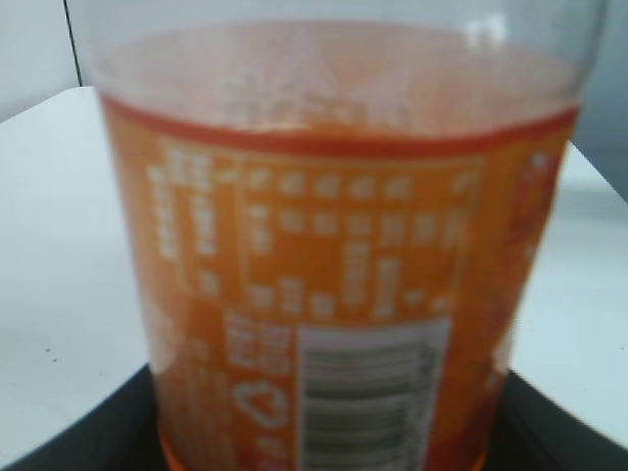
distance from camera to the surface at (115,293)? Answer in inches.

10.9

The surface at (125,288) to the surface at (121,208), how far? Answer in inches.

3.6

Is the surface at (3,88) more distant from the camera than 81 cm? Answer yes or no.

no

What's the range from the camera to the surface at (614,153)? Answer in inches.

21.1

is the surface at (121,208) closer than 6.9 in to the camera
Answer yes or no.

no

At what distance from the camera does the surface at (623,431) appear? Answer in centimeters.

20.8

